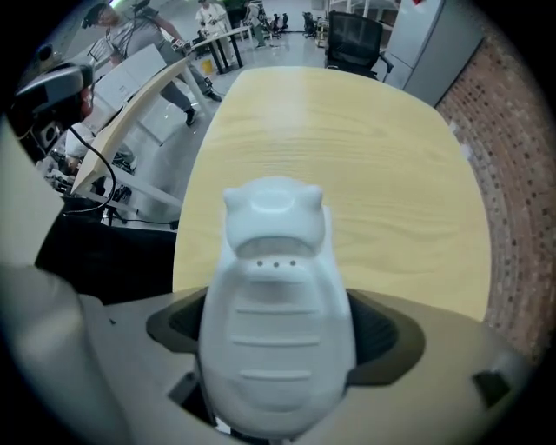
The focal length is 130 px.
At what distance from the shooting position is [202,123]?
3.379 feet

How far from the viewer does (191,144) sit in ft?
3.24

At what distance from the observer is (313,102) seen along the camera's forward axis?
0.528 feet

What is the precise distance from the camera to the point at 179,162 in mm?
949

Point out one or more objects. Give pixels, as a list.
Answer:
- light wooden table (347, 156)
- soap dish (276, 322)

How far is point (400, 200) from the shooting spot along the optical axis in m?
0.12

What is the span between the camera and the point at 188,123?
0.99 metres

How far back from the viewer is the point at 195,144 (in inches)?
38.91
